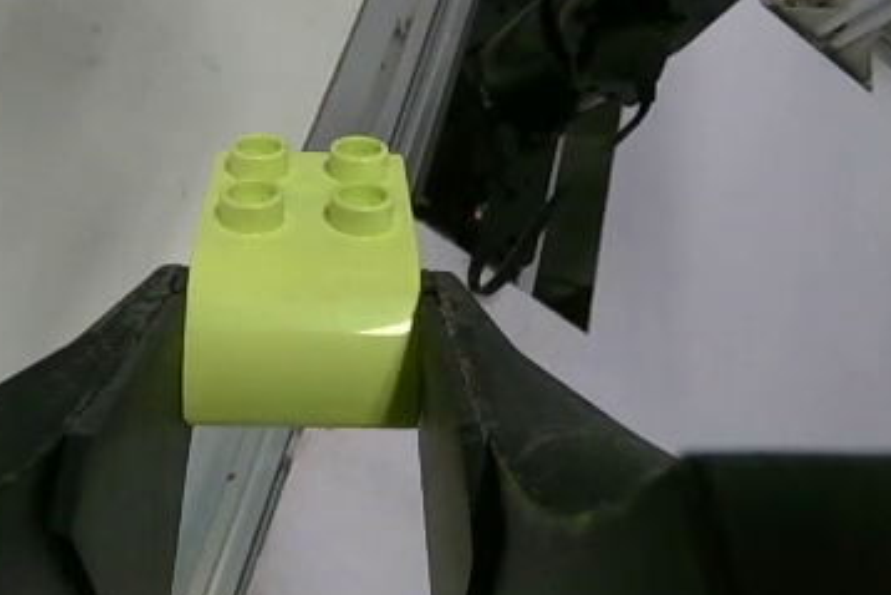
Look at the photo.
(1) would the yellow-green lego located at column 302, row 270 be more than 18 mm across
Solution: yep
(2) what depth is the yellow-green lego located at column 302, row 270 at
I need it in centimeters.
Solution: I'd estimate 13.5 cm.
